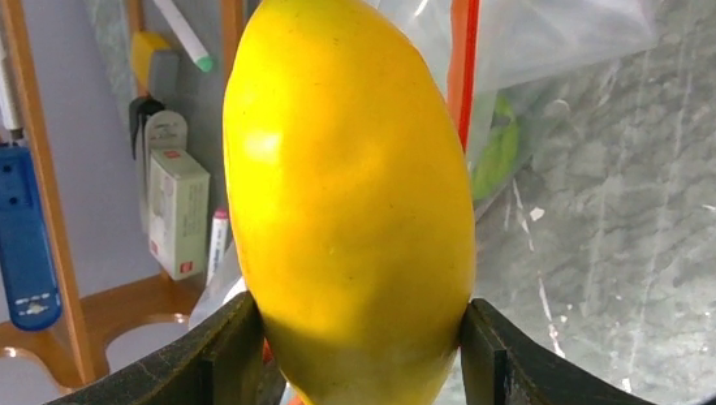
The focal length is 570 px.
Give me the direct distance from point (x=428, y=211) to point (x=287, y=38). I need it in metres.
0.040 metres.
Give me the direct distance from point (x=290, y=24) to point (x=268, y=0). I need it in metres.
0.010 metres.
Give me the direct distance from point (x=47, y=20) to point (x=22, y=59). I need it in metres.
0.341 metres.
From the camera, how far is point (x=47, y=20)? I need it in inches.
26.4 inches.
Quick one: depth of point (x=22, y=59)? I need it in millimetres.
379 millimetres.
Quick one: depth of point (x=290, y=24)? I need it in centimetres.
10.4 centimetres.
